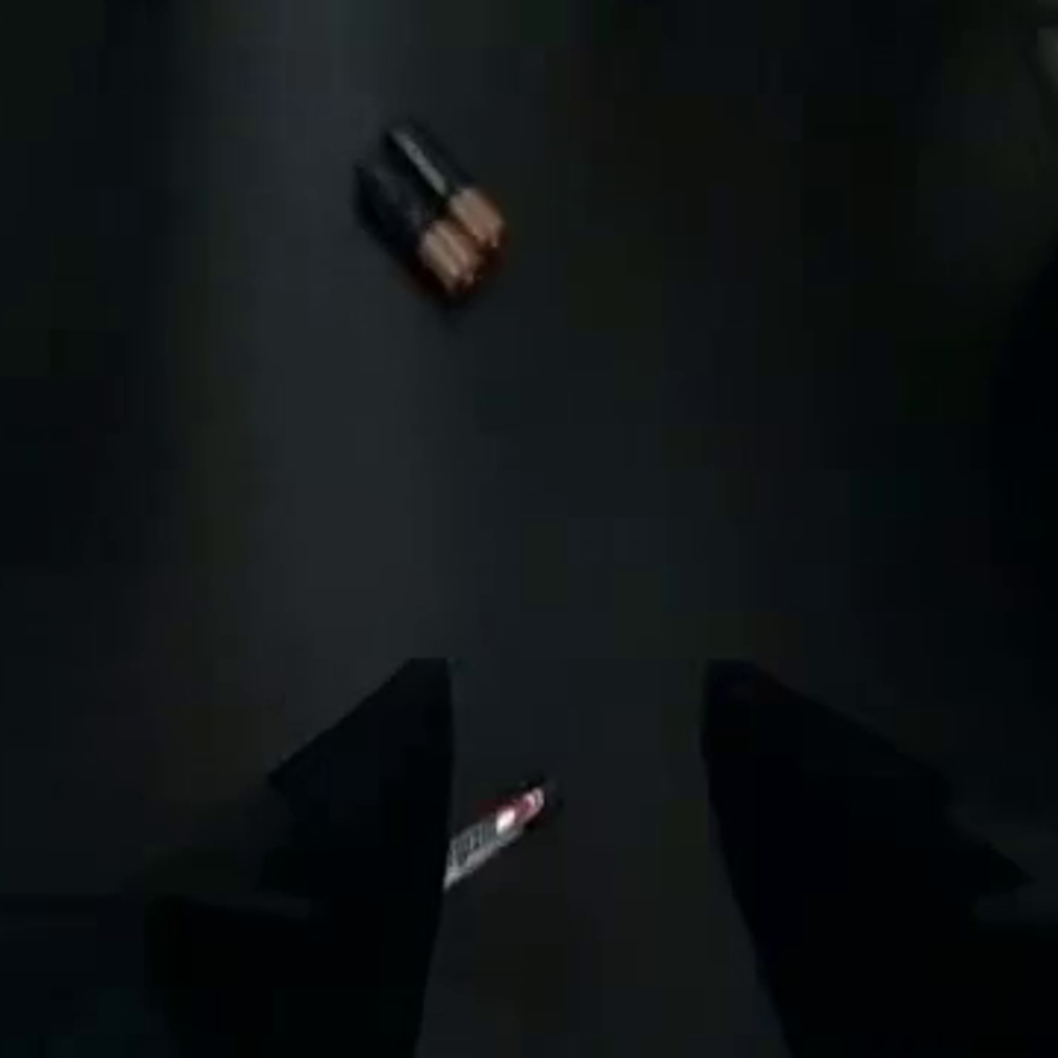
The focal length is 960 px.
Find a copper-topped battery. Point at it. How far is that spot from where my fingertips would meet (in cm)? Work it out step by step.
Where the fingertips would meet: at (567, 704), depth ≈ 11.0 cm
Copper-topped battery: at (436, 171), depth ≈ 27.5 cm
Ahead = object depth − fingertip depth = 27.5 − 11.0 = 16.5 cm
Right of the fingertips ≈ -2.2 cm
Down from the fingertips ≈ -12.5 cm
Total distance = √(ahead² + right² + down²) = √(16.5² + (-2.2)² + (-12.5)²) = 20.8 cm
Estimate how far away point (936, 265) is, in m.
0.318
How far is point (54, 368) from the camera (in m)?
0.249
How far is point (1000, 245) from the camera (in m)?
0.326
